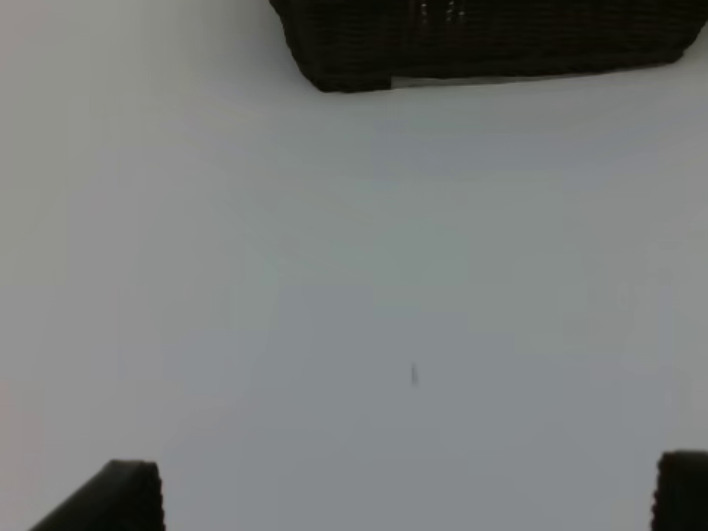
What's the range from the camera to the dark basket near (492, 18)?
19.9 inches

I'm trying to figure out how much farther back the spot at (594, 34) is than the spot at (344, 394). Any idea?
3.9 inches

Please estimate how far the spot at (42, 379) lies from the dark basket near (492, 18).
12.0 inches

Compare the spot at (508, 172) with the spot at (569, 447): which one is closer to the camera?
The spot at (569, 447)

